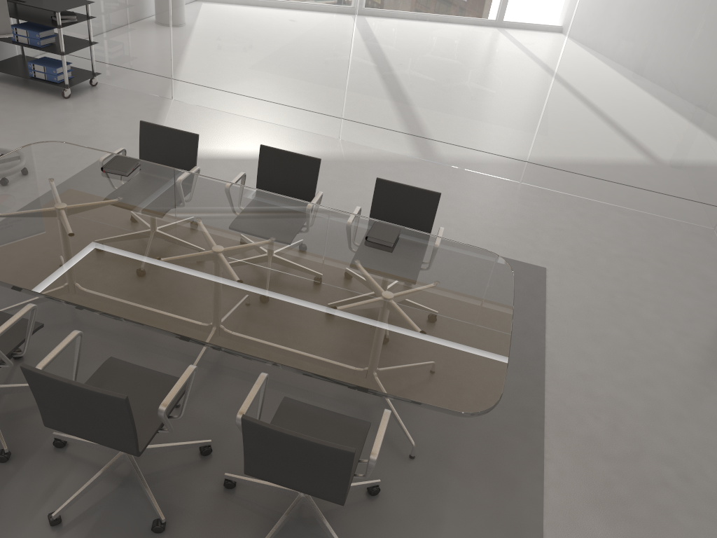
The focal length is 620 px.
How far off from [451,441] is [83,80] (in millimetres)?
5374

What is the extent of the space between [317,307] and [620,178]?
413 cm

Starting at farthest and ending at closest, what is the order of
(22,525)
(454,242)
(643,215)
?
(643,215)
(454,242)
(22,525)

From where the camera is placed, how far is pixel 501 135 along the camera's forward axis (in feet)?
19.5

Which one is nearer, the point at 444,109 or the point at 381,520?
the point at 381,520

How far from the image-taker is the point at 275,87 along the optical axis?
20.6 ft

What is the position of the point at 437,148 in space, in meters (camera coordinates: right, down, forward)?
(0.78, -1.20, 6.18)

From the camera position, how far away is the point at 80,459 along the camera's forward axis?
2871 mm

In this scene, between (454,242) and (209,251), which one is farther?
(454,242)

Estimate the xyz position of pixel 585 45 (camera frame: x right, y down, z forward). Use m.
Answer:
(1.96, -1.92, 5.36)

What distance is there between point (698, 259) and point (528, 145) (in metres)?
1.80

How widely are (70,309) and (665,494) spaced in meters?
3.46

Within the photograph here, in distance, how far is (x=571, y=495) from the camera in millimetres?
3103

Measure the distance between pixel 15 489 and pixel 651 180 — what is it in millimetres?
5543

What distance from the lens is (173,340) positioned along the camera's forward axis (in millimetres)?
3605

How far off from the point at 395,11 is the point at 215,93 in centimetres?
209

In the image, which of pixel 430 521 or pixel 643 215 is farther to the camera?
pixel 643 215

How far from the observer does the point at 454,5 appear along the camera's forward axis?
5459 mm

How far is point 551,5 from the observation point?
5267 millimetres

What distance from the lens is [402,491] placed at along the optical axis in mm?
2978

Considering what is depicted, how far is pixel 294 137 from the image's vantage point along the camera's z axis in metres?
6.28

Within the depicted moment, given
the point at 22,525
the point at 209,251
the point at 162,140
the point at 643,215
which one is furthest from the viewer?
the point at 643,215

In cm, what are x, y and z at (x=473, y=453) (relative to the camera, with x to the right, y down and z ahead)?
(60, 96, 323)
